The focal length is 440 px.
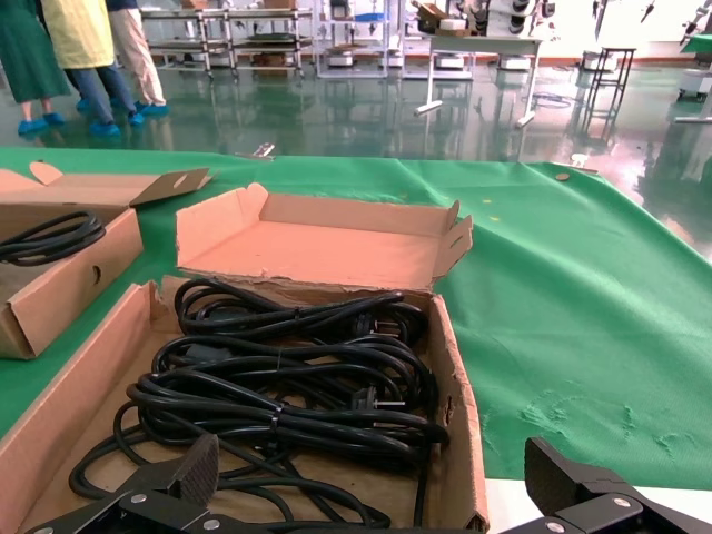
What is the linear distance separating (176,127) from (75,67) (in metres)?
0.771

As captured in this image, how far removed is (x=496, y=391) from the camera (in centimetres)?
31.2

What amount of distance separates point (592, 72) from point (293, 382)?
571.4 cm

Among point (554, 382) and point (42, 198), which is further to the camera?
point (42, 198)

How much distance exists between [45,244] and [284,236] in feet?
0.740

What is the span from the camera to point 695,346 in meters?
0.345

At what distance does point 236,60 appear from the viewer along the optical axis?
17.261 feet

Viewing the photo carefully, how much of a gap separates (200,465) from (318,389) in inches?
6.92

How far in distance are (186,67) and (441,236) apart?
19.428ft

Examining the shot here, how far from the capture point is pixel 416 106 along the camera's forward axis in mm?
4015

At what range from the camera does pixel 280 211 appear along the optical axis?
1.794 ft

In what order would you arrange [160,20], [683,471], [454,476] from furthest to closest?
[160,20]
[683,471]
[454,476]

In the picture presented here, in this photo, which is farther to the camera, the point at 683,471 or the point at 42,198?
the point at 42,198

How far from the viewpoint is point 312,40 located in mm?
4936

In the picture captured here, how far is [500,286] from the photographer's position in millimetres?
421

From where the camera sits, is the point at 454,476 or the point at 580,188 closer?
the point at 454,476

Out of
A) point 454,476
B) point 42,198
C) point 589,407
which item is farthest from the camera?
point 42,198

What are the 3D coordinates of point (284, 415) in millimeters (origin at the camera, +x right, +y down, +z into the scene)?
(-44, 88, 261)

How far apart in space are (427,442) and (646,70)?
6.573 meters

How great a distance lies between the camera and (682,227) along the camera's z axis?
2137mm

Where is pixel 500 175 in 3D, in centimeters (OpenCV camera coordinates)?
(21.7, -14.4, 66.7)

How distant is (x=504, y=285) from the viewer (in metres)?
0.422

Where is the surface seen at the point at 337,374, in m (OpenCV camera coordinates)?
(-0.014, 0.071, 0.293)
